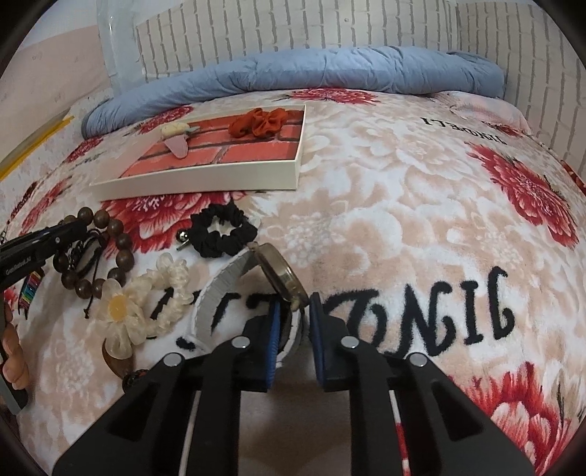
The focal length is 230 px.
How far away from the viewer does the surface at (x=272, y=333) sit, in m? That's 0.083m.
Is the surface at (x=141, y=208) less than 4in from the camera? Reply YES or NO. NO
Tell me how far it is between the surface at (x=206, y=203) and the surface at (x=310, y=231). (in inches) Roughly 4.9in in a straight line.
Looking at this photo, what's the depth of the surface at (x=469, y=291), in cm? 12.5cm, roughly.
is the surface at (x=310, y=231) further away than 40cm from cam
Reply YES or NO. NO
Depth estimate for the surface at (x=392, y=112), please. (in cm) Approximately 41.3cm.
